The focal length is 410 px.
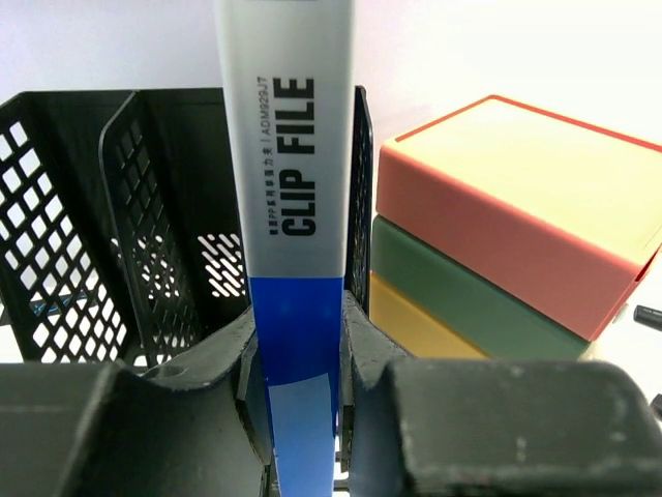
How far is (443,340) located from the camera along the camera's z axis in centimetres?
38.5

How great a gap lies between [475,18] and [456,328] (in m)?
0.38

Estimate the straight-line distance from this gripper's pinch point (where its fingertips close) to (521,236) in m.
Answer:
0.19

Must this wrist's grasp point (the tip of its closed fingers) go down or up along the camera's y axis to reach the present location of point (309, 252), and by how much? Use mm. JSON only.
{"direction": "up", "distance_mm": 17}

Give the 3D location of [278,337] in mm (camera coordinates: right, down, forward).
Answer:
(-11, 21, 99)

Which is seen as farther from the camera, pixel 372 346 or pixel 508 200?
pixel 508 200

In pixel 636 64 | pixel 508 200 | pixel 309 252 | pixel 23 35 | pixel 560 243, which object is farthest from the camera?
pixel 636 64

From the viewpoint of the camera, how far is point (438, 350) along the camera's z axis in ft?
1.31

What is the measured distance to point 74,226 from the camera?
1.167ft

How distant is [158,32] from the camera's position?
0.40 metres

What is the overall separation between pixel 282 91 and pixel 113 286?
41.6cm

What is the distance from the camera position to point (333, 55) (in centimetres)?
6.1

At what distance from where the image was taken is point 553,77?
57.9cm

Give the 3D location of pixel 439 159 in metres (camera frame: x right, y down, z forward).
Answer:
(0.092, -0.073, 0.320)

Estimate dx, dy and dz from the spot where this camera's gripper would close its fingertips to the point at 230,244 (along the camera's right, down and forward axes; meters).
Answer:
(-0.084, -0.024, 0.239)

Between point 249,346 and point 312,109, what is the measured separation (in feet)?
0.18

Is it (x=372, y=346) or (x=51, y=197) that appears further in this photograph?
(x=51, y=197)

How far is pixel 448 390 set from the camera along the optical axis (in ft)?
0.11

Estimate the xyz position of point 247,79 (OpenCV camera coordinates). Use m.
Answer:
(-0.012, -0.027, 0.063)

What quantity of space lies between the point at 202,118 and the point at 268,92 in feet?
0.90

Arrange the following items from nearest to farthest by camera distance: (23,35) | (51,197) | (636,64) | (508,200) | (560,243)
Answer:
(560,243), (508,200), (51,197), (23,35), (636,64)

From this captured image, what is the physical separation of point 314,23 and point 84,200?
0.37 meters

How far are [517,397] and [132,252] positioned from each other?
28.6cm

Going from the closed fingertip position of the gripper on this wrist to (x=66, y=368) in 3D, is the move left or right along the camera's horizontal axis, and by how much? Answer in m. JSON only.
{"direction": "left", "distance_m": 0.017}

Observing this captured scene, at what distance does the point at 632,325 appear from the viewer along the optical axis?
47.1 centimetres

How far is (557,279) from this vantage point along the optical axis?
268 millimetres

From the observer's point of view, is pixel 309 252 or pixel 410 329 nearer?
pixel 309 252
